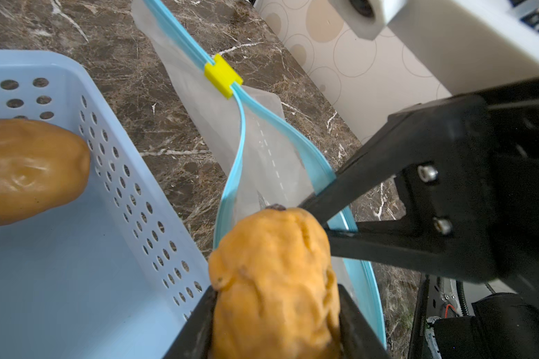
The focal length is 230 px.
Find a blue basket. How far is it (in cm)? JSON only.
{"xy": [59, 301], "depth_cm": 15.8}
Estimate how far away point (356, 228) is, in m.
0.118
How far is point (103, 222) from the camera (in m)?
0.192
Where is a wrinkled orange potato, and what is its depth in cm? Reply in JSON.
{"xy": [273, 277], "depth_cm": 6.8}
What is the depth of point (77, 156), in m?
0.166
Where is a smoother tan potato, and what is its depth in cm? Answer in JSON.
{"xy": [17, 164], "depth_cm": 13.9}
